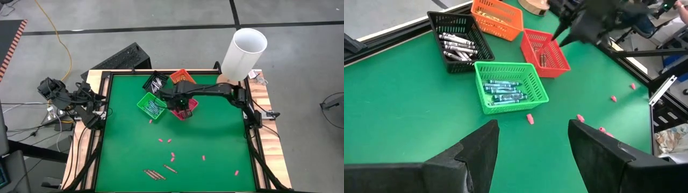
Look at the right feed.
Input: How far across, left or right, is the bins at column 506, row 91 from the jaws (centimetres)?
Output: left 4.0 centimetres
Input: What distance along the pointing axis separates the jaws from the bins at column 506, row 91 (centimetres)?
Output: 31.1 centimetres
